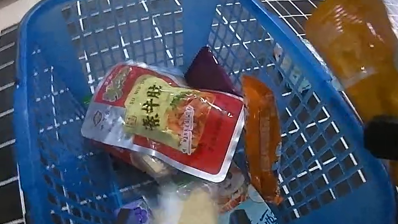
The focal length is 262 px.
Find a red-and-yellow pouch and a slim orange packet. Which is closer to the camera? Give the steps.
Red-and-yellow pouch: at (168, 125), depth ≈ 19.6 cm
Slim orange packet: at (262, 143), depth ≈ 17.5 cm
Depths: 17.5 < 19.6
Closer to the camera: slim orange packet
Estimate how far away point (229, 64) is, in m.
0.219
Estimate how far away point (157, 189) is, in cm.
22.6
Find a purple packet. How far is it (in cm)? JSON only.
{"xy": [211, 70], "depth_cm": 23.6}
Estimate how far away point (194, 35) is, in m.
0.240
